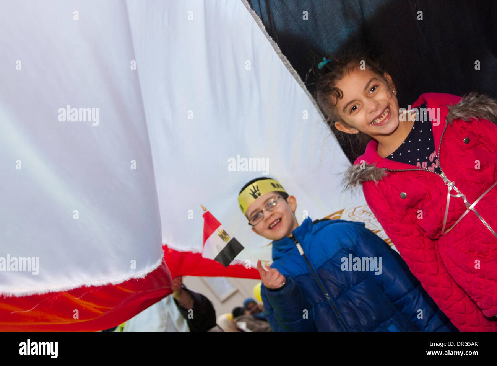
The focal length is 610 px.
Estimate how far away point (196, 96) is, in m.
1.770
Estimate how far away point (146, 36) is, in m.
1.732
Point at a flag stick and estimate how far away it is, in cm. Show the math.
Location: (244, 248)
Endpoints: (200, 205), (267, 271)
Apparent size = √((267 − 200)² + (271 − 205)²) = 94 px
Physical size ≈ 28.0 cm
Distance = focal length × physical size / apparent size = 610 × 28.0 / 94 = 181.7 cm
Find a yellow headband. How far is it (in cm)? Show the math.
Location: (257, 192)
Endpoints: (238, 202), (278, 181)
Apparent size = √((278 − 238)² + (202 − 181)²) = 45 px
Physical size ≈ 13.2 cm
Distance = focal length × physical size / apparent size = 610 × 13.2 / 45 = 178.9 cm
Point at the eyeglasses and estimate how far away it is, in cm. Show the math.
Location: (268, 208)
Endpoints: (249, 224), (281, 196)
Apparent size = √((281 − 249)² + (224 − 196)²) = 43 px
Physical size ≈ 12.5 cm
Distance = focal length × physical size / apparent size = 610 × 12.5 / 43 = 177.3 cm
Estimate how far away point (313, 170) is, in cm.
181.8
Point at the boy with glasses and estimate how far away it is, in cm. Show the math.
Location: (332, 272)
Endpoints: (239, 206), (455, 330)
Apparent size = √((455 − 239)² + (330 − 206)²) = 249 px
Physical size ≈ 72.8 cm
Distance = focal length × physical size / apparent size = 610 × 72.8 / 249 = 178.3 cm
